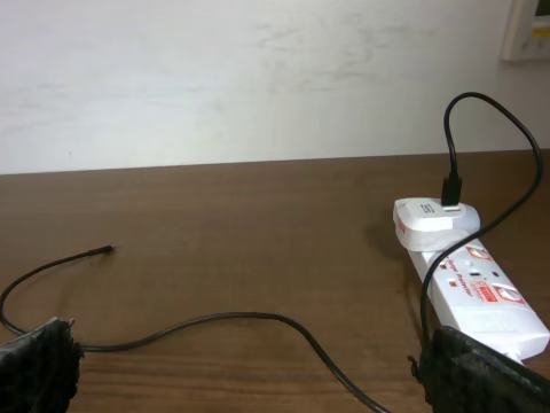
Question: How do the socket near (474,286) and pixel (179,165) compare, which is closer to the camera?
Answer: For the socket near (474,286) versus pixel (179,165), closer to the camera is the socket near (474,286).

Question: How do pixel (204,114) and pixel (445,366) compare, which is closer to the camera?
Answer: For pixel (204,114) versus pixel (445,366), closer to the camera is pixel (445,366).

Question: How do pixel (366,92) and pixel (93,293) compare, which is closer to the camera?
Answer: For pixel (366,92) versus pixel (93,293), closer to the camera is pixel (93,293).

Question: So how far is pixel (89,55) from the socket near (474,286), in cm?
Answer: The segment joining pixel (89,55) and the socket near (474,286) has a length of 57.3 cm.

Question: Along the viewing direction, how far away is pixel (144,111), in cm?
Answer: From the lens, pixel (144,111) is about 58.0 cm away.

